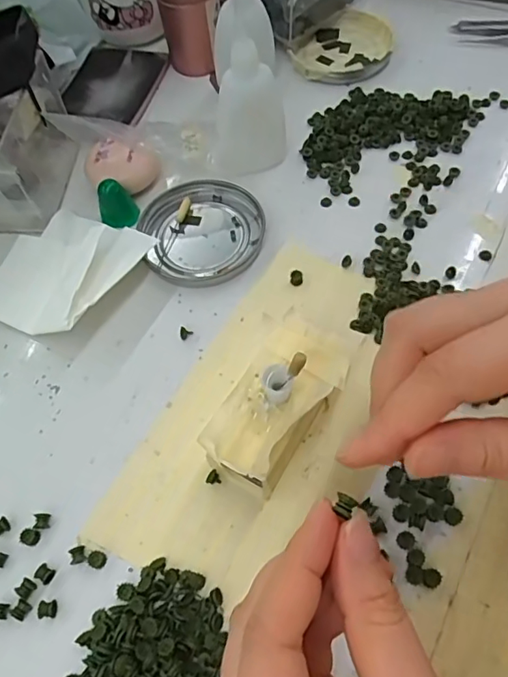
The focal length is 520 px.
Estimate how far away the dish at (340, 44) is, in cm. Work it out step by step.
Opposite edges: (287, 48), (393, 48)
Real size: about 8.3 cm
Size in pixels = 393 - 287 = 106 px
Depth = focal length * real size / size in pixels = 520 * 8.3 / 106 = 40.7 cm
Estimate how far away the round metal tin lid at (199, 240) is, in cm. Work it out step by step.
Opposite edges: (136, 228), (265, 228)
Real size: about 8.1 cm
Size in pixels = 265 - 136 = 129 px
Depth = focal length * real size / size in pixels = 520 * 8.1 / 129 = 32.7 cm
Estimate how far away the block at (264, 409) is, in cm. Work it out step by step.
Opposite edges: (326, 333), (230, 479)
Real size: about 8.4 cm
Size in pixels = sqrt((326 - 230)^2 + (479 - 333)^2) = 175 px
Depth = focal length * real size / size in pixels = 520 * 8.4 / 175 = 25.0 cm
